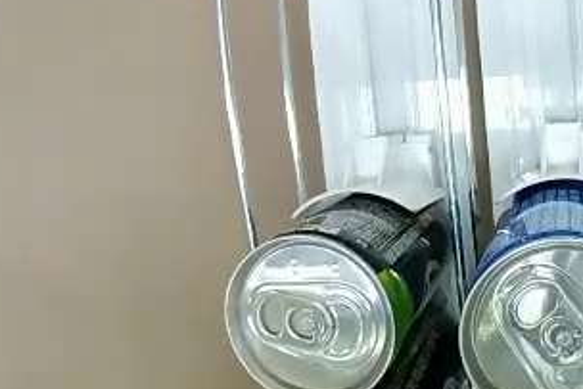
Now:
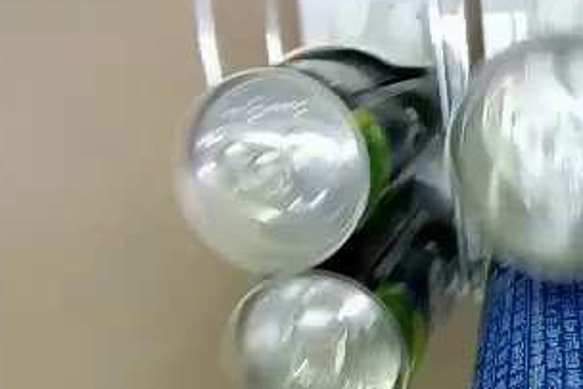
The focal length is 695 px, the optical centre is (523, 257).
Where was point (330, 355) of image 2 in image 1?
out of view
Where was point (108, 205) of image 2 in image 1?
[128, 304]
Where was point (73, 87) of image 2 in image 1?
[93, 191]
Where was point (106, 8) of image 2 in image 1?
[124, 118]
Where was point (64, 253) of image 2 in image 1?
[84, 345]
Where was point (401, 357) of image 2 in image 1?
out of view
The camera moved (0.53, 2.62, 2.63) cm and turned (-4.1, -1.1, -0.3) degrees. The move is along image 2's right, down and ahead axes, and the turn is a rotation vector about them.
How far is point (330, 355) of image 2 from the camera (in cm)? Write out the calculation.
Match in image 1: out of view, so can't triangulate
Depth: about 18.1 cm
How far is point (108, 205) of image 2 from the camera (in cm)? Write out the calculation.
Match in image 1: (128, 304)
Lens distortion: too large to triangulate
Depth: about 30.5 cm
